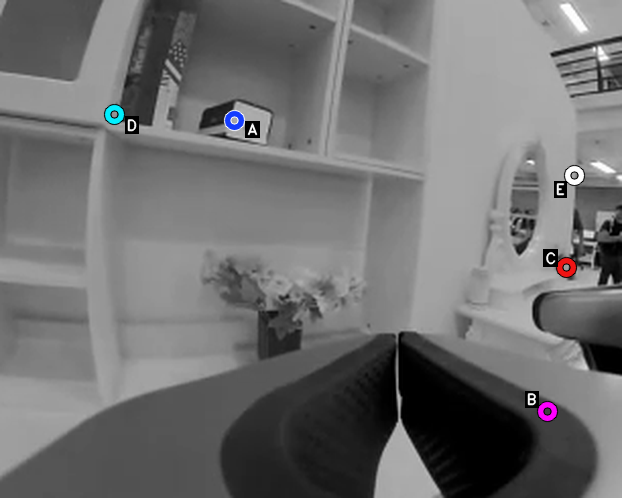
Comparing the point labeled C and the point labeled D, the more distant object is the point labeled C.
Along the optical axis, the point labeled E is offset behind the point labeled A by 115.3 centimetres.
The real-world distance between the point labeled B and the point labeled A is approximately 59.4 centimetres.
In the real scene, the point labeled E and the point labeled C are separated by 79.1 centimetres, point to point.
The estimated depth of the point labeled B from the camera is 5.3 centimetres.
